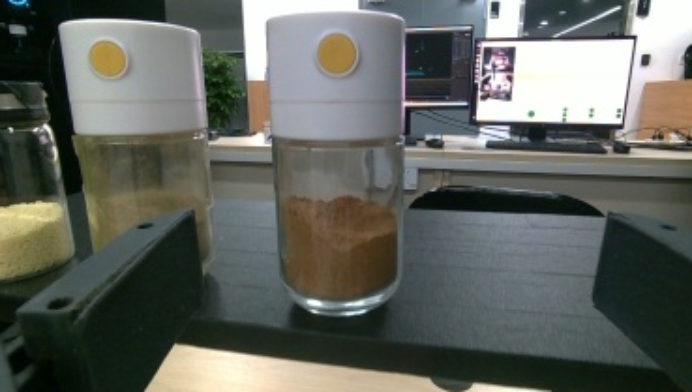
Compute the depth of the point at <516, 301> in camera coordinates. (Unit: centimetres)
19.6 centimeters.
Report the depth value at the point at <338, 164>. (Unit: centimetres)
16.1 centimeters.
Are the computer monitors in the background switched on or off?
Switched on
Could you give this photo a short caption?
Powder-filled jars between gripper jaws
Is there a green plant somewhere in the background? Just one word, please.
Yes
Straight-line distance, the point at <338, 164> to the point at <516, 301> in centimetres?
11.3 centimeters.
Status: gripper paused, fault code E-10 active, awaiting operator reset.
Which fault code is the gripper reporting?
E-10
